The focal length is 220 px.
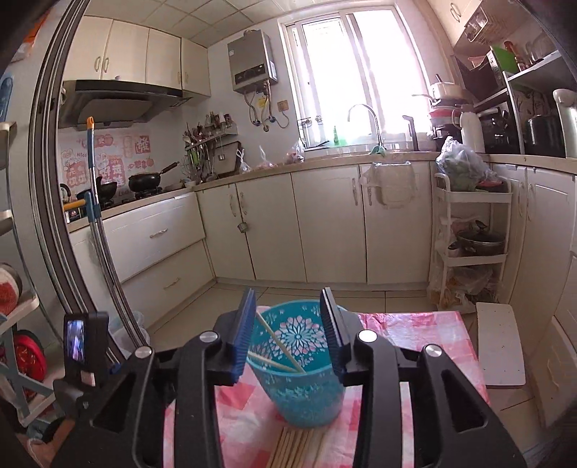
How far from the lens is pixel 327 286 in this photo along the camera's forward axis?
52.66 inches

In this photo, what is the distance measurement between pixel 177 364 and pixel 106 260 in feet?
2.060

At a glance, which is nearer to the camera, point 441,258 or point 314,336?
point 314,336

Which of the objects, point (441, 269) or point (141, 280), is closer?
point (441, 269)

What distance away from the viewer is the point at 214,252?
61.44 inches

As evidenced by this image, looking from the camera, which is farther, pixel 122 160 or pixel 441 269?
pixel 122 160

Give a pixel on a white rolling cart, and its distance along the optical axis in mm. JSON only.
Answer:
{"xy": [475, 260], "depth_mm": 706}

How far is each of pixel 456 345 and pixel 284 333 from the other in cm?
32.4

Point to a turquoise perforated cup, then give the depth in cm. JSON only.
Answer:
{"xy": [303, 381], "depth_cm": 17.8}

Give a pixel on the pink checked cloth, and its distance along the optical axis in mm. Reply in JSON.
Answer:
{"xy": [415, 331], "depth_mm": 366}

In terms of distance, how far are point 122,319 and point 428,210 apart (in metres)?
1.346

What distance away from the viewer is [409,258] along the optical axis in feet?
3.511

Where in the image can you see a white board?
(499, 346)

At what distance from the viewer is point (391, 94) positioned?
1.279m

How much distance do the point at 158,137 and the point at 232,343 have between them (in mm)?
2189

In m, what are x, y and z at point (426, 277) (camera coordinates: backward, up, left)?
(-1.070, -0.205, -0.776)

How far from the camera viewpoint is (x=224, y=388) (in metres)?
0.314

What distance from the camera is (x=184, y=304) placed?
4.454 ft

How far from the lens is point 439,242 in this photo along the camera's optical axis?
0.832 metres

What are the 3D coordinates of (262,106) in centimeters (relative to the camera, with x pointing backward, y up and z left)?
(-157.2, 110.7, 21.1)

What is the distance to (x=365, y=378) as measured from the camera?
0.205 ft
